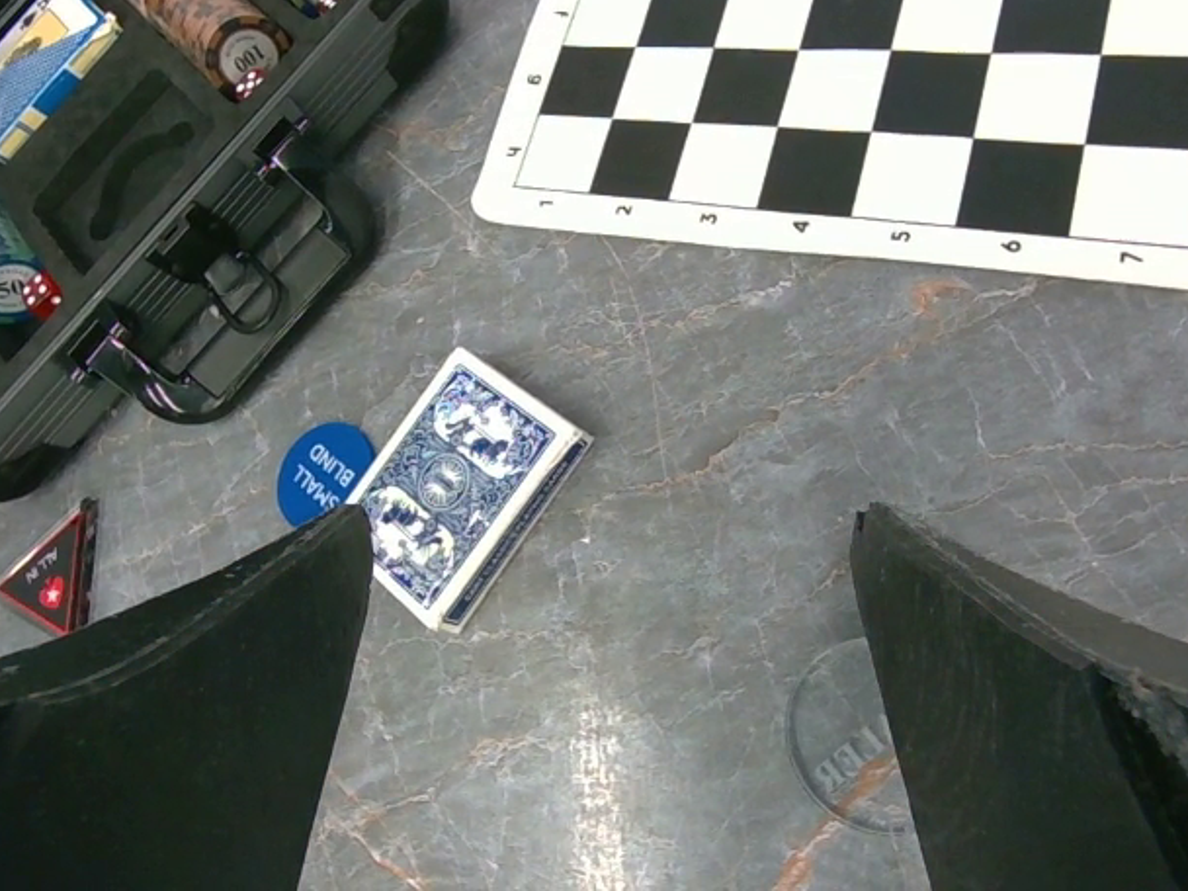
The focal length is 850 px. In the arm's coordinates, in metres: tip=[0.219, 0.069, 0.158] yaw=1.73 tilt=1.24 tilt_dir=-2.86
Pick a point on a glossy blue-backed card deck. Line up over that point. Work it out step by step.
Glossy blue-backed card deck: at (481, 452)
Where the gripper would land: (767, 612)
Error right in the image ≈ -0.100 m
Error up in the image ≈ 0.061 m
Image right, in the arm's axes = (cos(yaw), sin(yaw)) = (cos(1.73), sin(1.73)) = (-0.159, 0.987)
Image up, in the arm's axes = (-sin(yaw), cos(yaw)) = (-0.987, -0.159)
Move = error right * image right + error up * image up = -0.100 * (-0.159, 0.987) + 0.061 * (-0.987, -0.159) = (-0.044, -0.108) m
Target = tip + move = (0.219, 0.069) + (-0.044, -0.108) = (0.175, -0.039) m
Length of the move = sqrt((-0.044)^2 + (-0.108)^2) = 0.117 m
Lined up to begin with (within 0.02 m)? 0.117 >= 0.02, so no
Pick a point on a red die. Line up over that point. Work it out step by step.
Red die: at (45, 296)
Where the gripper would land: (767, 612)
Error right in the image ≈ -0.317 m
Error up in the image ≈ 0.150 m
Image right, in the arm's axes = (cos(yaw), sin(yaw)) = (cos(1.73), sin(1.73)) = (-0.159, 0.987)
Image up, in the arm's axes = (-sin(yaw), cos(yaw)) = (-0.987, -0.159)
Move = error right * image right + error up * image up = -0.317 * (-0.159, 0.987) + 0.150 * (-0.987, -0.159) = (-0.098, -0.337) m
Target = tip + move = (0.219, 0.069) + (-0.098, -0.337) = (0.121, -0.268) m
Length of the move = sqrt((-0.098)^2 + (-0.337)^2) = 0.351 m
Lined up to begin with (within 0.02 m)? 0.351 >= 0.02, so no
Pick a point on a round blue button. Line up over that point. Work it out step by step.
Round blue button: at (327, 460)
Where the gripper would land: (767, 612)
Error right in the image ≈ -0.182 m
Error up in the image ≈ 0.070 m
Image right, in the arm's axes = (cos(yaw), sin(yaw)) = (cos(1.73), sin(1.73)) = (-0.159, 0.987)
Image up, in the arm's axes = (-sin(yaw), cos(yaw)) = (-0.987, -0.159)
Move = error right * image right + error up * image up = -0.182 * (-0.159, 0.987) + 0.070 * (-0.987, -0.159) = (-0.040, -0.191) m
Target = tip + move = (0.219, 0.069) + (-0.040, -0.191) = (0.179, -0.122) m
Length of the move = sqrt((-0.040)^2 + (-0.191)^2) = 0.195 m
Lined up to begin with (within 0.02 m)? 0.195 >= 0.02, so no
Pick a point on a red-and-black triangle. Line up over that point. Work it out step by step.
Red-and-black triangle: at (45, 587)
Where the gripper would land: (767, 612)
Error right in the image ≈ -0.333 m
Error up in the image ≈ 0.023 m
Image right, in the arm's axes = (cos(yaw), sin(yaw)) = (cos(1.73), sin(1.73)) = (-0.159, 0.987)
Image up, in the arm's axes = (-sin(yaw), cos(yaw)) = (-0.987, -0.159)
Move = error right * image right + error up * image up = -0.333 * (-0.159, 0.987) + 0.023 * (-0.987, -0.159) = (0.030, -0.332) m
Target = tip + move = (0.219, 0.069) + (0.030, -0.332) = (0.249, -0.263) m
Length of the move = sqrt(0.030^2 + (-0.332)^2) = 0.333 m
Lined up to begin with (within 0.02 m)? 0.333 >= 0.02, so no
